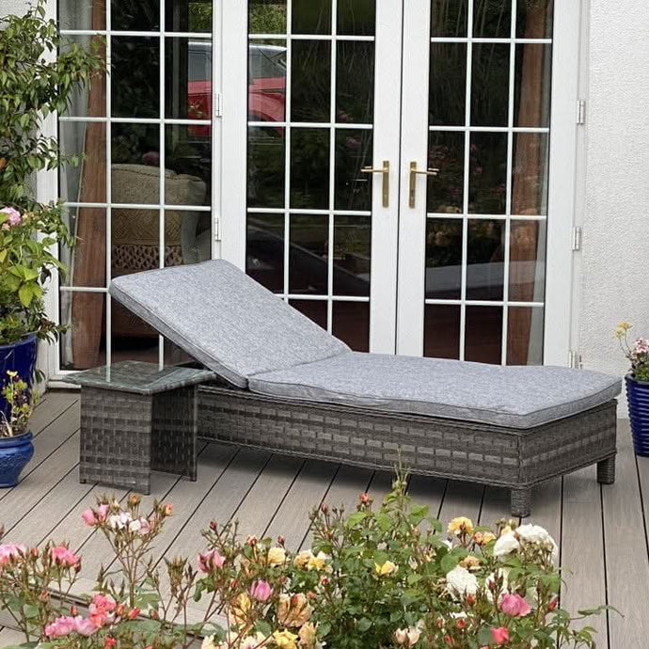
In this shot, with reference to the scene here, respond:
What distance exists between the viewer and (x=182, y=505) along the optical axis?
16.4ft

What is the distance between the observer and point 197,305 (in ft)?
18.3

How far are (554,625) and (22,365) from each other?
3636 millimetres

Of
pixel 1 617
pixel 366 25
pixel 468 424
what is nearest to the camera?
pixel 1 617

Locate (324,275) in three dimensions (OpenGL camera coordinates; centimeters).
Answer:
(0, 23, -665)

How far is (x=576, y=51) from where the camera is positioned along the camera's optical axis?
635cm

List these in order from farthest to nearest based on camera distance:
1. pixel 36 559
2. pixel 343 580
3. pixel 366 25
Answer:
1. pixel 366 25
2. pixel 343 580
3. pixel 36 559

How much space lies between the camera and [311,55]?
6.52 meters

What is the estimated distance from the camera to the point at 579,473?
5.50 m

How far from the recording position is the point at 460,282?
21.5 ft

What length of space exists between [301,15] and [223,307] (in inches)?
63.0

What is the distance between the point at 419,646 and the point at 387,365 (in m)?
3.03

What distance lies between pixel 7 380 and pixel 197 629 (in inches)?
133

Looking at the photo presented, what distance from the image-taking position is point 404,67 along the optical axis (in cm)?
645

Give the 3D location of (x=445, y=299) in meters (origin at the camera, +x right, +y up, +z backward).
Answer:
(0.56, 0.12, -6.57)

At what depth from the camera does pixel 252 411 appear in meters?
5.34

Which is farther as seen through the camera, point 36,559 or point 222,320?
point 222,320

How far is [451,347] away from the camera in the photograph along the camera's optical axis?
21.7ft

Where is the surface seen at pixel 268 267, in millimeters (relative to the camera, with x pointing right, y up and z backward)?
(-265, 269, -6703)

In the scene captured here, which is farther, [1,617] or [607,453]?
[607,453]

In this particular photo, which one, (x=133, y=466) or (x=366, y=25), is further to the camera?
(x=366, y=25)

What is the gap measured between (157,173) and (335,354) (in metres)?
1.47

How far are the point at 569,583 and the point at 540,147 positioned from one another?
2765 millimetres
